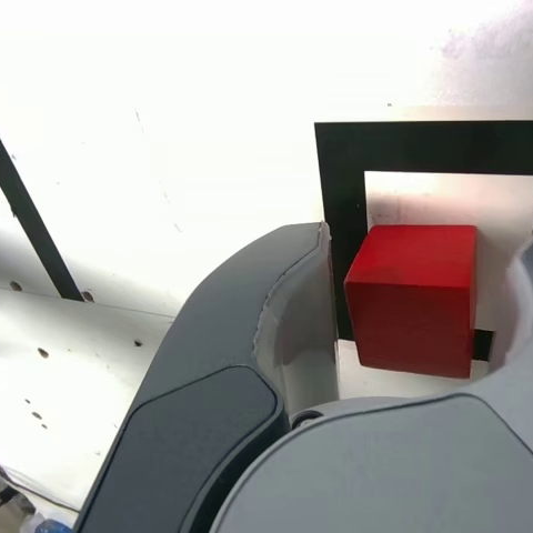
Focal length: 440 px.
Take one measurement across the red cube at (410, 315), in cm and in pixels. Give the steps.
True span ≈ 5.4 cm
Edge pixels: (410, 225), (410, 371)
Span in pixels = 371 - 225 = 146 px
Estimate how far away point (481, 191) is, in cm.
15.3
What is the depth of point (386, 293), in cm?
14.3
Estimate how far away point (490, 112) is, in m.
0.14
